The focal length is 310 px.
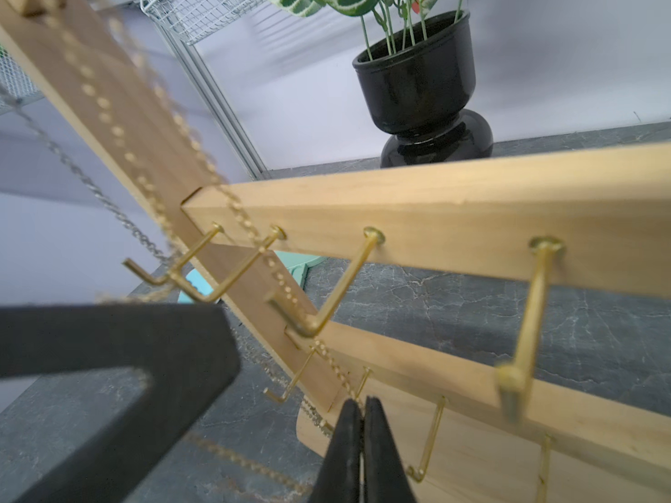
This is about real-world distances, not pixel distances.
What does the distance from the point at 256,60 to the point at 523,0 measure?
0.460m

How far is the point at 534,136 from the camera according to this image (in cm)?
40.2

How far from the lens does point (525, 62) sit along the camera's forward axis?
0.364 m

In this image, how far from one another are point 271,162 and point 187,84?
0.225m

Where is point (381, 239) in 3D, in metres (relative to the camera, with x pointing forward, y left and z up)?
(0.077, -0.012, 0.003)

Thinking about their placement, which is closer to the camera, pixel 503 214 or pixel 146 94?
pixel 503 214

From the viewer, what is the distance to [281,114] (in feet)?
2.122

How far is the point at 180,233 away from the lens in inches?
5.10

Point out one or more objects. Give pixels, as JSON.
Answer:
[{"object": "necklace", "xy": [250, 237]}]

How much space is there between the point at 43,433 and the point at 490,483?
0.493 meters

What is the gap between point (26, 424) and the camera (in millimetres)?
420

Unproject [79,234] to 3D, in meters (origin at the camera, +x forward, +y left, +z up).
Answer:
(0.561, 0.437, 0.028)

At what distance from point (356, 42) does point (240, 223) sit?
0.469m

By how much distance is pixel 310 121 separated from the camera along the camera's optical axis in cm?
61.3

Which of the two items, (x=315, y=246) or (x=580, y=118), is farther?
(x=580, y=118)

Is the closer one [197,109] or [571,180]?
[571,180]

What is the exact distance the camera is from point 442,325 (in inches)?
9.87

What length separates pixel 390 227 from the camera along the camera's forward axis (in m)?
0.073
